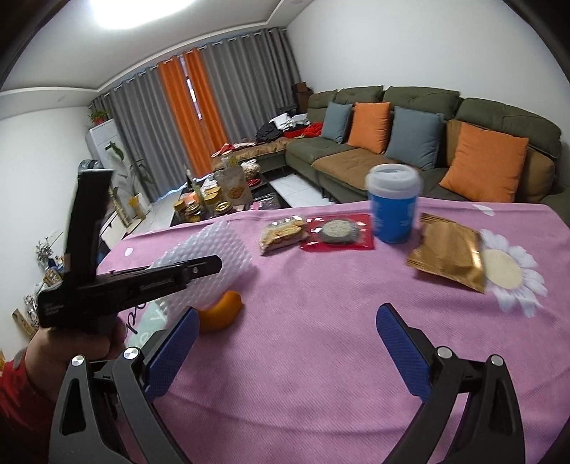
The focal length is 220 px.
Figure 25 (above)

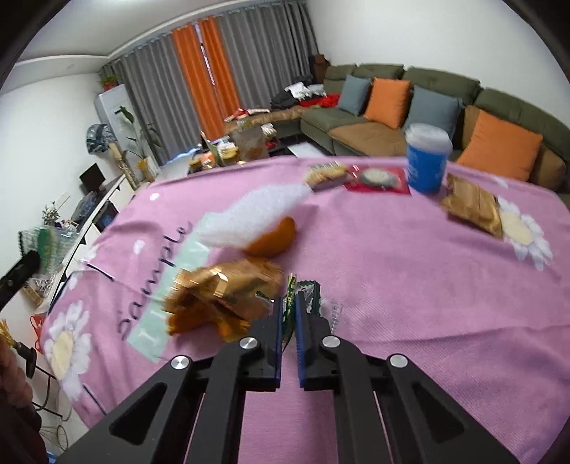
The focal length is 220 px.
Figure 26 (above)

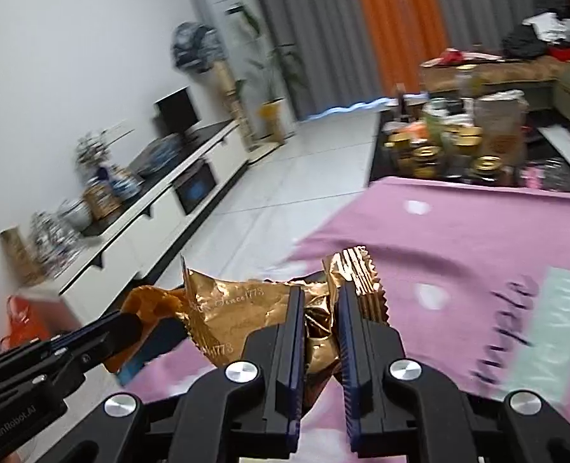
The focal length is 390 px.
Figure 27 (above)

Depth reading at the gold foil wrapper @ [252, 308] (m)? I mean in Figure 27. 0.136 m
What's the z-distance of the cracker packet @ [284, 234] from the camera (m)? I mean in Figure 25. 0.260 m
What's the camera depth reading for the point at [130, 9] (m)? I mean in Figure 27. 2.470 m
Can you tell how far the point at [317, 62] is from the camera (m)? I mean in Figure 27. 3.662 m
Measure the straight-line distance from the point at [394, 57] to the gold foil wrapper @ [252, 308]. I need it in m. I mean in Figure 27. 3.825 m
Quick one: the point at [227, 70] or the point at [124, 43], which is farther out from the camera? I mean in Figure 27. The point at [227, 70]
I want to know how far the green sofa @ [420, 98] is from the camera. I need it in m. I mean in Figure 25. 1.031 m
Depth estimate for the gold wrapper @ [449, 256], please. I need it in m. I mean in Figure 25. 0.169 m
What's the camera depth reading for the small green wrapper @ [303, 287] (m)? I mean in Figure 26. 0.128 m
